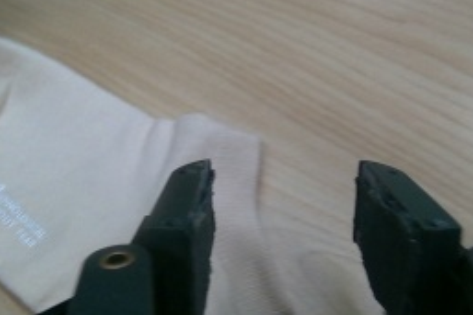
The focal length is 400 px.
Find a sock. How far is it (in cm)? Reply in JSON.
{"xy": [28, 163], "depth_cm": 16.1}
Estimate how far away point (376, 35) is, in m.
0.190
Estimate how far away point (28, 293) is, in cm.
12.8
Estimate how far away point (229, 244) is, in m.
0.135
